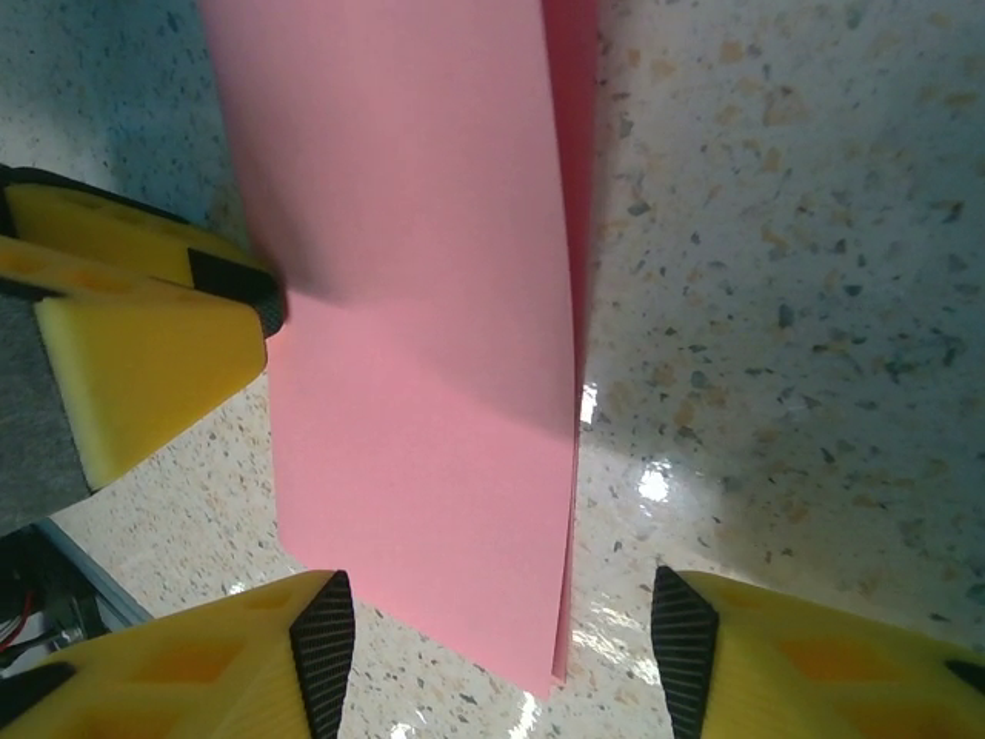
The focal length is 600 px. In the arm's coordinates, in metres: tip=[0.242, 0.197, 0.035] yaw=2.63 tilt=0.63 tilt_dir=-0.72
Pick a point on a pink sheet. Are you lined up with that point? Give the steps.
Pink sheet: at (394, 139)
Going straight down, the gripper lands at: (589, 517)
Offset right in the image: about -0.043 m
Offset up in the image: about 0.069 m
Image right, in the arm's axes = (cos(yaw), sin(yaw)) = (cos(2.63), sin(2.63)) = (-0.872, 0.490)
Image up, in the arm's axes = (-sin(yaw), cos(yaw)) = (-0.490, -0.872)
Move = offset right * image right + offset up * image up = -0.043 * (-0.872, 0.490) + 0.069 * (-0.490, -0.872) = (0.004, -0.081) m
Target = tip + move = (0.242, 0.197) + (0.004, -0.081) = (0.246, 0.116) m
Distance to move = sqrt(0.004^2 + (-0.081)^2) = 0.081 m
Lined up (within 0.02 m)? 0.081 >= 0.02, so no
